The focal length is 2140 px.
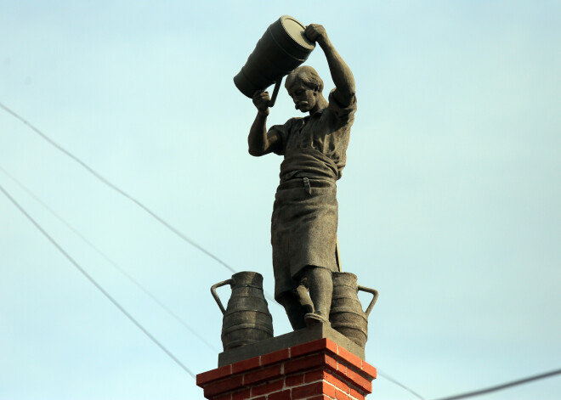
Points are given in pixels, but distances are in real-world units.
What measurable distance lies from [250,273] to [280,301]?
1.49ft

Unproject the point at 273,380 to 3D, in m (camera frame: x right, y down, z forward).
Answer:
(-0.06, 1.47, 17.49)

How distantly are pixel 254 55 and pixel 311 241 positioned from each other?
217 cm

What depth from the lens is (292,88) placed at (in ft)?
63.5

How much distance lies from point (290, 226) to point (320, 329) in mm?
1565

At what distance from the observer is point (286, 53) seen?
62.9 feet

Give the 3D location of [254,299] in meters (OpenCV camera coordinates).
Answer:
(-0.23, 0.87, 18.61)

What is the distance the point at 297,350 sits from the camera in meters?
17.2

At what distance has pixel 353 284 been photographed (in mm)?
18531

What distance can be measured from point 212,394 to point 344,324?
1277 millimetres

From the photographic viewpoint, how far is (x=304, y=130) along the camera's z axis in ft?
63.6

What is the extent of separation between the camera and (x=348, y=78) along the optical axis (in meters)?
18.5

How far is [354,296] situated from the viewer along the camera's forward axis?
18443 mm

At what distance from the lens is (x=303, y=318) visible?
60.4 ft

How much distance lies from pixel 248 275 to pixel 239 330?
780 mm

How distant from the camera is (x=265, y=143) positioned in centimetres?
1959

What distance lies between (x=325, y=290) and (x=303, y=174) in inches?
55.8

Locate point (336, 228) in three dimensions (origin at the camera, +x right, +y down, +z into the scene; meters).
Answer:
(0.49, 0.25, 18.72)
